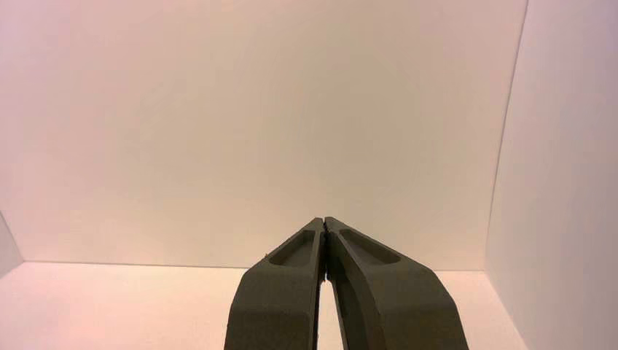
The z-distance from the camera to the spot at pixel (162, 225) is 64.0 centimeters.
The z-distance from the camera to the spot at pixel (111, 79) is 53.1 centimeters.
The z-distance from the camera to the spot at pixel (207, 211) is 61.7 centimeters.
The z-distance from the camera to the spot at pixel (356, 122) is 52.2 centimeters.
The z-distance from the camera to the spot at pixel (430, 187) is 55.9 centimeters.
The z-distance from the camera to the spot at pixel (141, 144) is 57.2 centimeters.
